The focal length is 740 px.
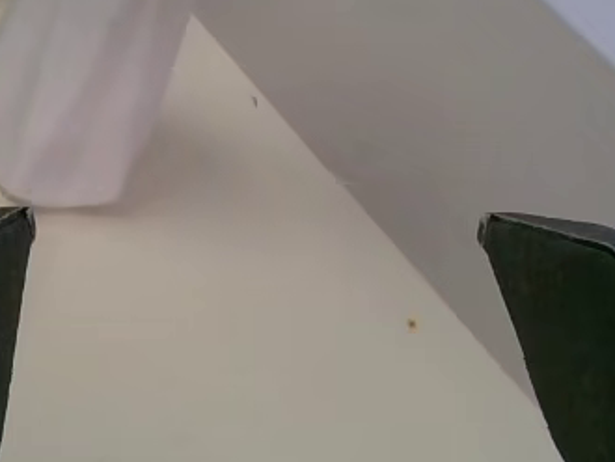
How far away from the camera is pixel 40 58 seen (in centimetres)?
24.2

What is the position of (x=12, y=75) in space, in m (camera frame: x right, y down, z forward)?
(-0.107, -0.056, 0.251)

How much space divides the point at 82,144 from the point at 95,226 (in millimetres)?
53

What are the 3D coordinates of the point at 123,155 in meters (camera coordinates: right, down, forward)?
(-0.073, -0.030, 0.285)

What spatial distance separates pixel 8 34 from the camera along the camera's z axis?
249 millimetres

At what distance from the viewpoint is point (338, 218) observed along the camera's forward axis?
0.411 meters

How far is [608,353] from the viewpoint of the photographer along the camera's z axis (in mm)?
81

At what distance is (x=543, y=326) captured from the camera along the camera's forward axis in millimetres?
94

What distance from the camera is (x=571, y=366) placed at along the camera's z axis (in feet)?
0.288

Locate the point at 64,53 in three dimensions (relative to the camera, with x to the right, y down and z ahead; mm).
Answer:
(-83, -61, 238)

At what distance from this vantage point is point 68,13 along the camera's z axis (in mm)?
230

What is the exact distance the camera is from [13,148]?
26.5 centimetres

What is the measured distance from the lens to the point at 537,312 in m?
0.095
